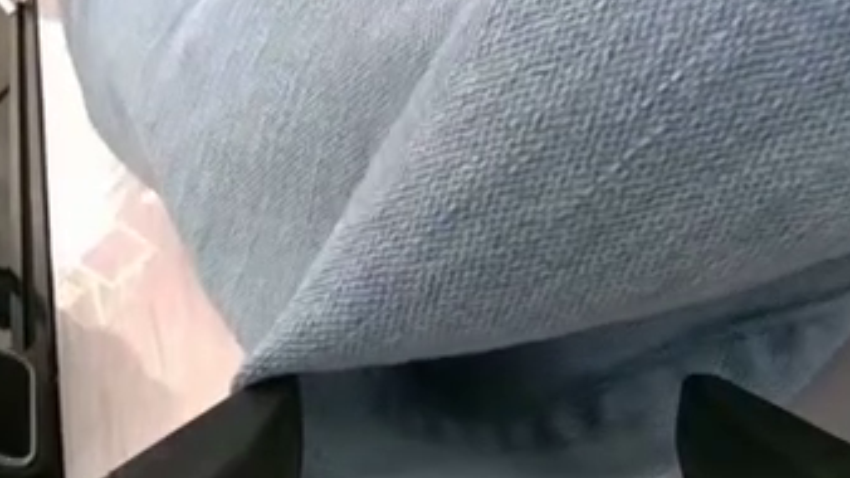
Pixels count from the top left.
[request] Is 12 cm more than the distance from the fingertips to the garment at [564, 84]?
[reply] Yes.
